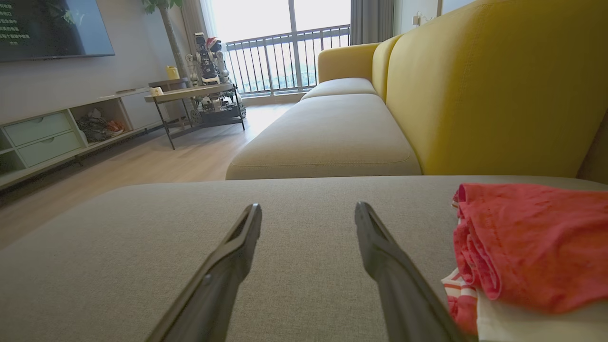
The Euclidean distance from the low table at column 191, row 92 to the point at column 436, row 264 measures 2262 mm.
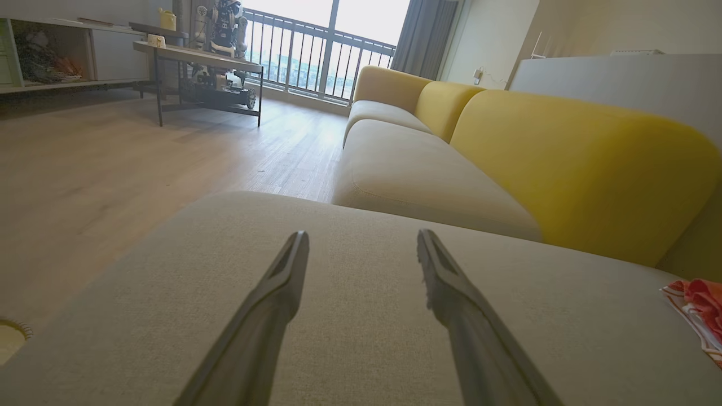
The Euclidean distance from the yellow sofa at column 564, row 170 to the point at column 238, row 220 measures 843 mm.
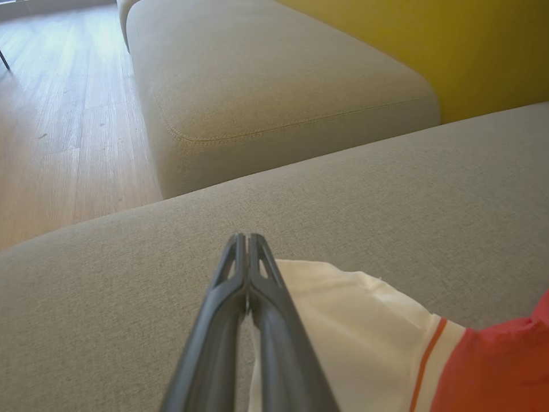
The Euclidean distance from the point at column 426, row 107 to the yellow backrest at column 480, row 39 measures 141 mm.
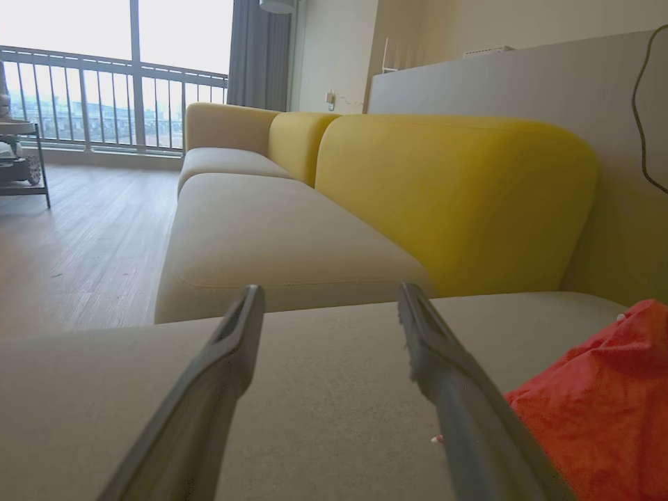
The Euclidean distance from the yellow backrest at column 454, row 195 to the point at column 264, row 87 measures 3305 mm.
